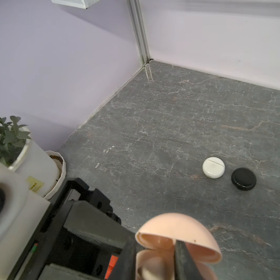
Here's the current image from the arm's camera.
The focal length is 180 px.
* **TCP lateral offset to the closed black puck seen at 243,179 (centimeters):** right by 20
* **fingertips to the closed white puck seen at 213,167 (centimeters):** 34
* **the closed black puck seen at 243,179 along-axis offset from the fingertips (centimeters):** 25
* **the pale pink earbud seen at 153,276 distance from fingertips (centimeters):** 1
